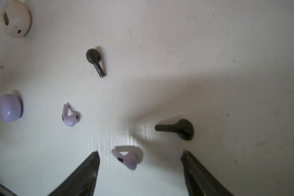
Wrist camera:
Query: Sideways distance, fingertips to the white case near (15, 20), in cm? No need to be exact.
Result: Left by 19cm
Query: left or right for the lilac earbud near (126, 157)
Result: Left
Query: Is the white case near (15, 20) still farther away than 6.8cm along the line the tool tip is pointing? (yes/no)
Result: Yes
